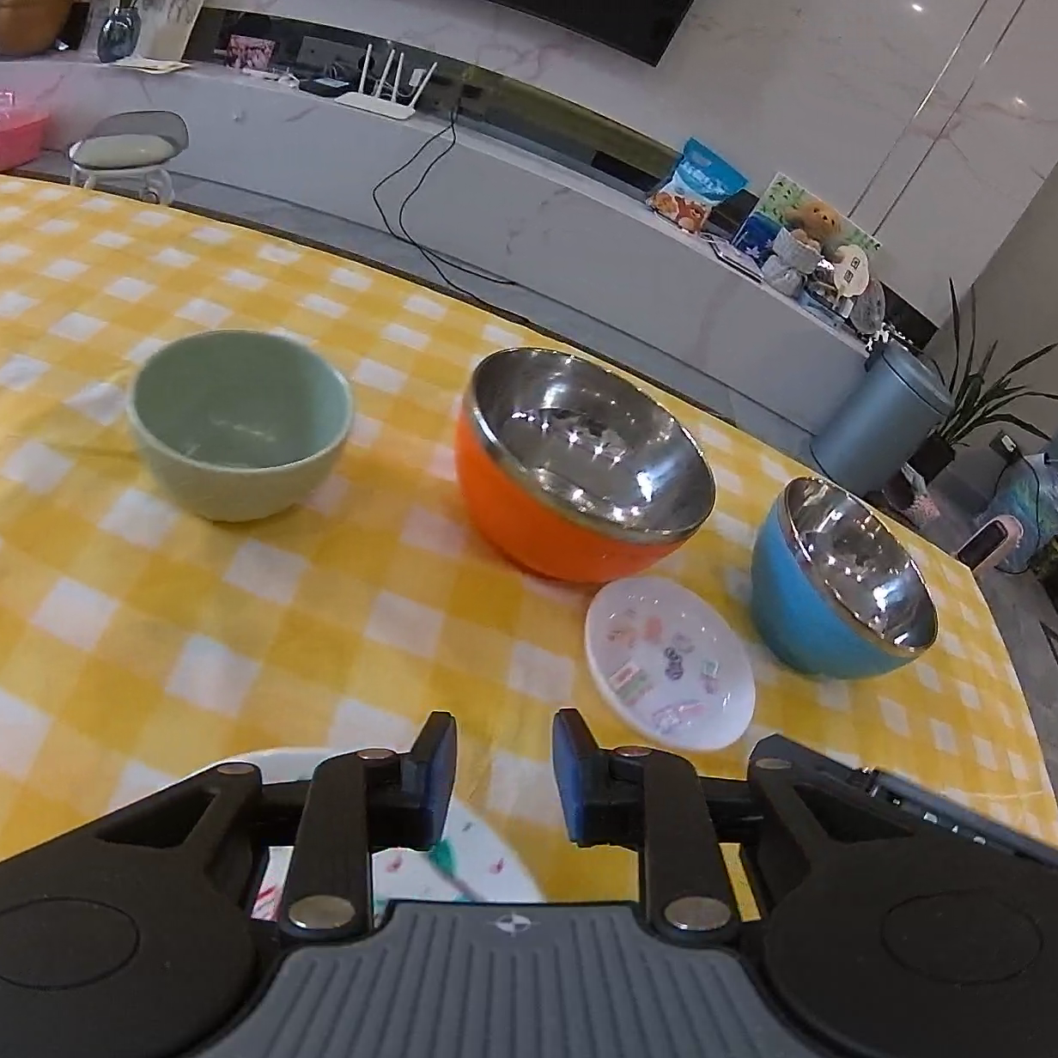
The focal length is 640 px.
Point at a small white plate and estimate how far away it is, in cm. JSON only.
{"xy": [668, 660], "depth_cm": 30.1}
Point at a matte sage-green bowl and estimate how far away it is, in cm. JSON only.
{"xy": [239, 420], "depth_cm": 26.8}
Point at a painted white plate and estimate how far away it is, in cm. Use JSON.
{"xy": [467, 866], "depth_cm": 18.7}
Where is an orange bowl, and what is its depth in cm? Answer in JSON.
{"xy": [577, 474], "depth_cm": 31.2}
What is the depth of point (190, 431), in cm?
25.1
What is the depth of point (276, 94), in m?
1.158
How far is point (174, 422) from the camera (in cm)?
24.1
